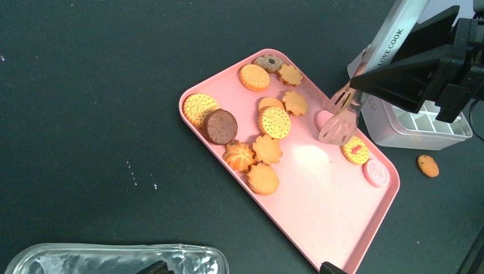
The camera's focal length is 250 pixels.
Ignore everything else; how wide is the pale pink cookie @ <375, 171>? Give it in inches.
1.8
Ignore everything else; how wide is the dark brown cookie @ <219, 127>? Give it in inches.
1.7
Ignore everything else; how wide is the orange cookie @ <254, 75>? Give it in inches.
1.8
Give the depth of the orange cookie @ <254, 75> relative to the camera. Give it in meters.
0.374
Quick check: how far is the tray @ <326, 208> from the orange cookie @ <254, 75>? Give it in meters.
0.214
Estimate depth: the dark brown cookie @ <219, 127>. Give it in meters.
0.300
